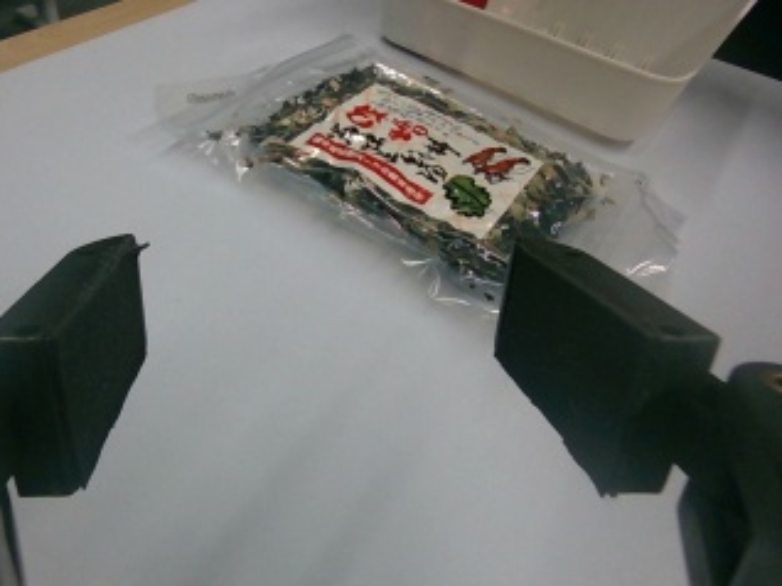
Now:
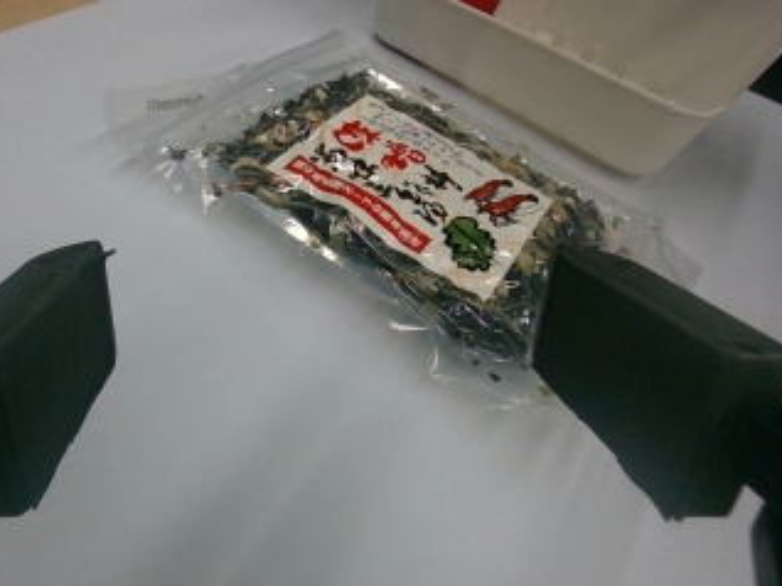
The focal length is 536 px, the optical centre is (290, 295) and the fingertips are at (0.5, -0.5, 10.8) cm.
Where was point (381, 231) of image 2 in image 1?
[389, 188]
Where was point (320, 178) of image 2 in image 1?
[336, 149]
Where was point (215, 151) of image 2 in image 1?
[246, 132]
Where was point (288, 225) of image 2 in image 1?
[311, 186]
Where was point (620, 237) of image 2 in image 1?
[606, 191]
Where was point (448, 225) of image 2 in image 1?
[448, 182]
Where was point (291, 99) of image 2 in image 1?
[309, 90]
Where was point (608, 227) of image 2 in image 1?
[595, 183]
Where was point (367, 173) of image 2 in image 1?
[376, 144]
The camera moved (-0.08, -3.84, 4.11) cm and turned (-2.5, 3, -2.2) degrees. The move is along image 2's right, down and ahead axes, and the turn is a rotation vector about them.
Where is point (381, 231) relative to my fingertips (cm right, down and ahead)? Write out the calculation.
In image 1: (389, 188)
Lens distortion: small
Corrected for the turn = (389, 188) rotated by (2.5, -3, 2.2) degrees = (366, 168)
Parallax in y = 168 - 231 = -63 px
Pixels from centre = 168 - 295 = -127 px
Depth = (focal length * move down - pixels from centre * move ahead) / parallax = (536 * (-3.84) - (-127) * 4.11) / (-63) = (-2058.24 - (-521.97)) / (-63) = -1536.27 / (-63) = 24.4 cm
Right of the camera = (x - centre x) * depth / focal length = (381 - 290) * 24.4 / 536 = 4.1 cm
Down from the camera = (y - centre y) * depth / focal length = (231 - 295) * 24.4 / 536 = -2.9 cm
From the fingertips = (right, down, depth) - fingertips = (4.1, -2.9, 24.4) - (0.5, -0.5, 10.8) = (3.6, -2.4, 13.6) cm
Between the fingers? no
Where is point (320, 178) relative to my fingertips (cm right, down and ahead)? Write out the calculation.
In image 1: (336, 149)
Lens distortion: small
Corrected for the turn = (336, 149) rotated by (2.5, -3, 2.2) degrees = (314, 125)
Parallax in y = 125 - 178 = -53 px
Pixels from centre = 125 - 295 = -170 px
Depth = (focal length * move down - pixels from centre * move ahead) / parallax = (536 * (-3.84) - (-170) * 4.11) / (-53) = (-2058.24 - (-698.7)) / (-53) = -1359.54 / (-53) = 25.7 cm
Right of the camera = (x - centre x) * depth / focal length = (320 - 290) * 25.7 / 536 = 1.4 cm
Down from the camera = (y - centre y) * depth / focal length = (178 - 295) * 25.7 / 536 = -5.6 cm
From the fingertips = (right, down, depth) - fingertips = (1.4, -5.6, 25.7) - (0.5, -0.5, 10.8) = (0.9, -5.1, 14.9) cm
Between the fingers? no
